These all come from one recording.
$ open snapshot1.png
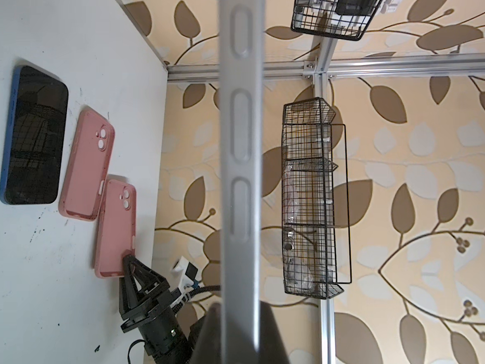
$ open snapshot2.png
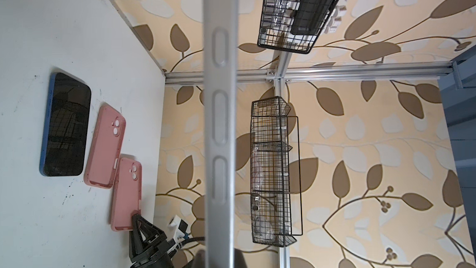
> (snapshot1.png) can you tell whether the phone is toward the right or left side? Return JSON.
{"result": "left"}
